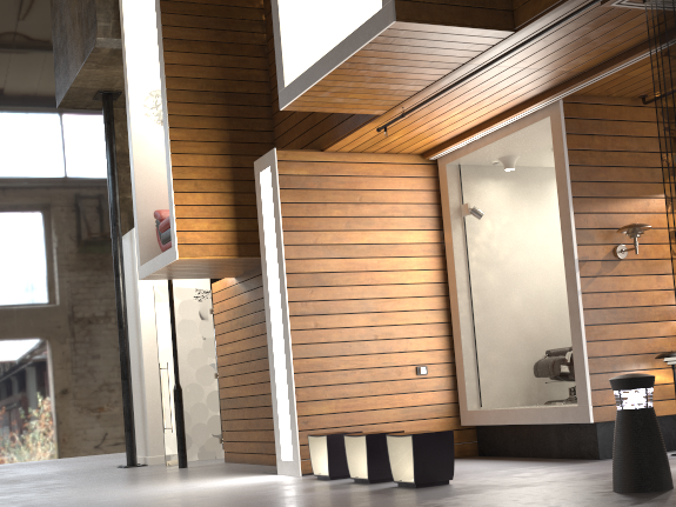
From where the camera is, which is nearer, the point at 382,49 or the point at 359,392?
the point at 382,49

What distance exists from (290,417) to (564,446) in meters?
2.51

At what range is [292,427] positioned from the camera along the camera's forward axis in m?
9.63

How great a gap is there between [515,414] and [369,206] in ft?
8.10

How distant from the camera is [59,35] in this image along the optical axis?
1452 centimetres

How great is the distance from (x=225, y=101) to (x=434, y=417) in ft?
12.9

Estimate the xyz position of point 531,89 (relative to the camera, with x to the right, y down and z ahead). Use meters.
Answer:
(1.58, -1.33, 8.64)

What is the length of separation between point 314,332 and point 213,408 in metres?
4.69

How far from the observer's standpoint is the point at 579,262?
340 inches

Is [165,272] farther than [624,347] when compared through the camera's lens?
Yes

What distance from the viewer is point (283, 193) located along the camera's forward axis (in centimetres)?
988

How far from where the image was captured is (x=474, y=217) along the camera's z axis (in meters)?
10.5

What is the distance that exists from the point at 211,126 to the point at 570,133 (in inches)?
154

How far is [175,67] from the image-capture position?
35.7 feet

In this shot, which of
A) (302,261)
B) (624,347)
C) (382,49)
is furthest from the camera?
(302,261)

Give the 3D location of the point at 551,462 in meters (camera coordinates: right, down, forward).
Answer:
(1.82, 1.77, 8.74)

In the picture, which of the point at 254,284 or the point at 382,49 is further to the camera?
the point at 254,284

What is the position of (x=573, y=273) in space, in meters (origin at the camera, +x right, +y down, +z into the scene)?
(1.94, 0.17, 8.64)

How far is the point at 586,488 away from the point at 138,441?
8988 mm

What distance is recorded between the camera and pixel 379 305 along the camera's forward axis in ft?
33.2

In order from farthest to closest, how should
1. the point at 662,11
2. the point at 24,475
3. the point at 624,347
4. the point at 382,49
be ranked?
the point at 24,475
the point at 624,347
the point at 382,49
the point at 662,11

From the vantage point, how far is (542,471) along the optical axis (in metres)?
8.00

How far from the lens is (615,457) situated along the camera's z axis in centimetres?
615
